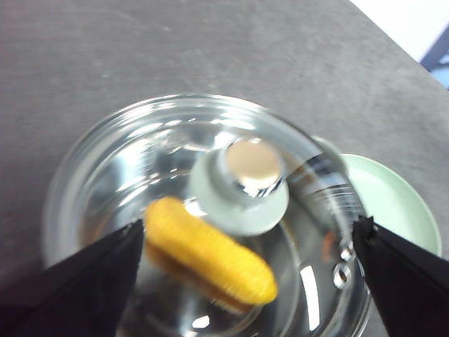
Suppose the corn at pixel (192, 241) was the goal and the gripper had been traveling to the right as the camera sees it. Has it stopped short or overshot? -> overshot
Which direction, right or left, do you sweep the corn to get it farther from the gripper, as the camera sees it? -> left
